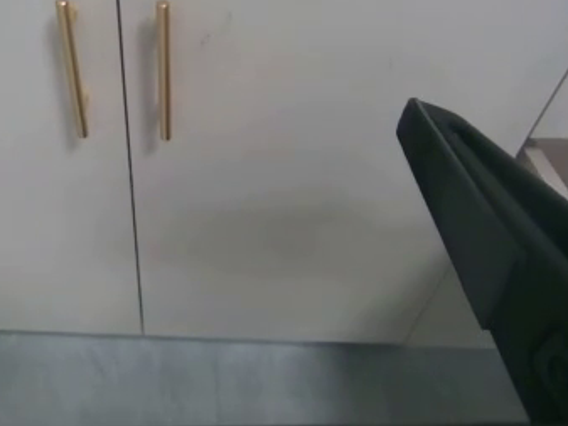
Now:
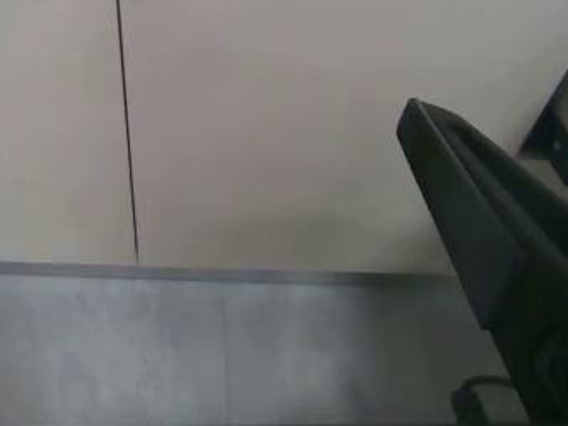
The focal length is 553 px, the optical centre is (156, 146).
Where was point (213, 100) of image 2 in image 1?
[205, 223]
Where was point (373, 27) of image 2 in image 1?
[331, 180]
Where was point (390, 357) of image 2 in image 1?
[358, 411]
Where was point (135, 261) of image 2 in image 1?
[140, 329]
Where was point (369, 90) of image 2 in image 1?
[331, 218]
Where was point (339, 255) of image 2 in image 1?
[313, 328]
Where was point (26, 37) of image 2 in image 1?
[56, 181]
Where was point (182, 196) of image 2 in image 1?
[181, 285]
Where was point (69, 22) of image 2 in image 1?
[92, 172]
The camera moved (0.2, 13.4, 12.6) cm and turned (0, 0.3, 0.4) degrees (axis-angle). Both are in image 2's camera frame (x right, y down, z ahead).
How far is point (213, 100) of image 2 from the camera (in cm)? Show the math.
Match in image 1: (205, 223)
Lens distortion: small
Without the rotation = (205, 223) rotated by (0, -0.3, -0.4) degrees = (203, 223)
Disparity in y = 223 − 100 = 123 px
Pixels from centre = 223 − 146 = 77 px
Depth = (focal length × move down − pixels from centre × move ahead) ÷ disparity = (553 × 13.4 − 77 × 12.6) ÷ 123 = (7410.2 − 970.2) ÷ 123 = 6440 ÷ 123 = 52.4 cm
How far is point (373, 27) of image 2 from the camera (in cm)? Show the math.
Match in image 1: (331, 180)
Lens distortion: small
Without the rotation = (331, 180) rotated by (0, -0.3, -0.4) degrees = (328, 179)
Disparity in y = 179 − 27 = 152 px
Pixels from centre = 179 − 146 = 33 px
Depth = (focal length × move down − pixels from centre × move ahead) ÷ disparity = (553 × 13.4 − 33 × 12.6) ÷ 152 = (7410.2 − 415.8) ÷ 152 = 6994.4 ÷ 152 = 46.0 cm
